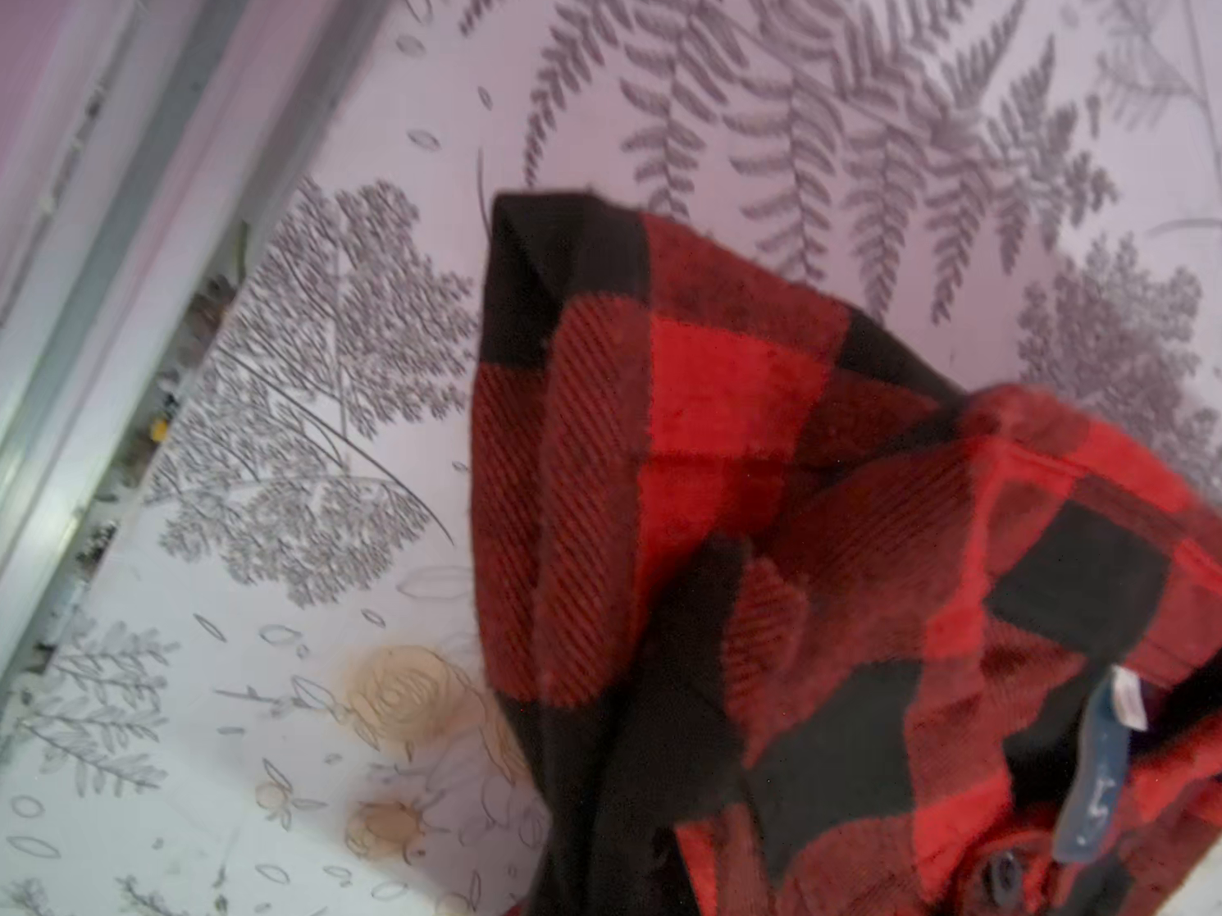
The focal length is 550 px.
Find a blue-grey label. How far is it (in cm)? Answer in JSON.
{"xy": [1103, 735], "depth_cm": 15.0}
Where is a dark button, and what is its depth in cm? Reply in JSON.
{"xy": [1005, 872], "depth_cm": 15.1}
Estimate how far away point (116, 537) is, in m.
0.122
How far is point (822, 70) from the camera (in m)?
0.122
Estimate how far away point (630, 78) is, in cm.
11.6
